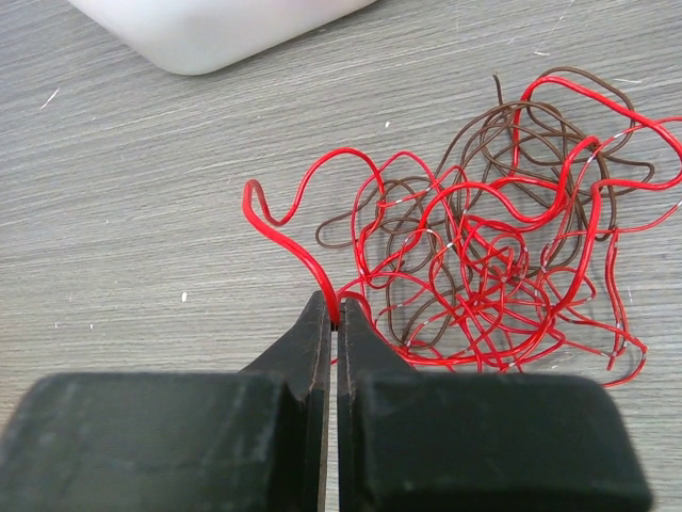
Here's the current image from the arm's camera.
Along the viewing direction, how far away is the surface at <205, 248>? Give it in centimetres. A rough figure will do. around 28 cm
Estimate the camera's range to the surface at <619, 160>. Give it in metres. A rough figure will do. around 0.21 m
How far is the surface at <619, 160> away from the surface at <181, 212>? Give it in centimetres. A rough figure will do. around 27 cm
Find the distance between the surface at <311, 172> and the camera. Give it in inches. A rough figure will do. around 10 in
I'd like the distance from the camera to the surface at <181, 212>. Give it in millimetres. around 292 mm
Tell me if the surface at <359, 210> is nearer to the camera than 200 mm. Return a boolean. false
